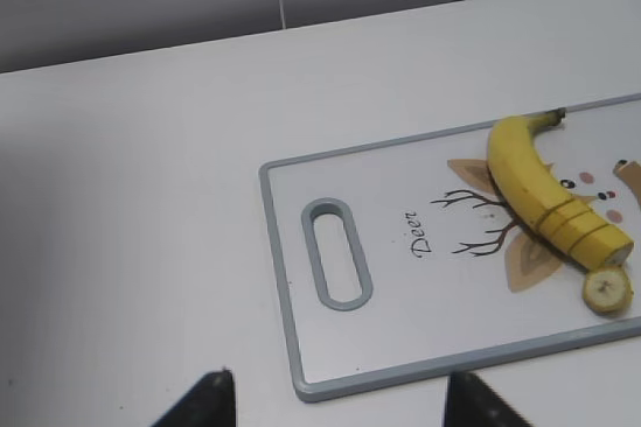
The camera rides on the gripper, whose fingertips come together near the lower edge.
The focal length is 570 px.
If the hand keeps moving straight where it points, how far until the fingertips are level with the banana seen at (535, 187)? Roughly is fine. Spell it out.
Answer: three hundred one millimetres
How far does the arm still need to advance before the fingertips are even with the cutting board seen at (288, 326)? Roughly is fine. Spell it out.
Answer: two hundred forty-nine millimetres
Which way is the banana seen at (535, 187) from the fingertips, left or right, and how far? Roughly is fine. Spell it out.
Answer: right by one hundred forty-two millimetres
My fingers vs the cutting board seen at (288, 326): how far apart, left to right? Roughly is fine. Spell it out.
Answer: left by thirty-one millimetres
